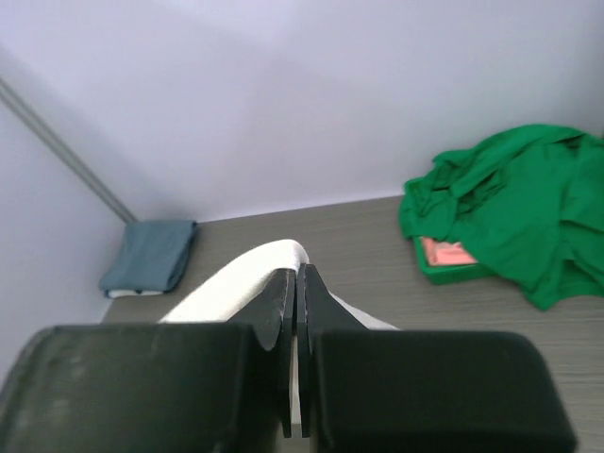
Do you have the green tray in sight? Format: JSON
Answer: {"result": true}
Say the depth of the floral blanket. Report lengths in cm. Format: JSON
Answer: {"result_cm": null}
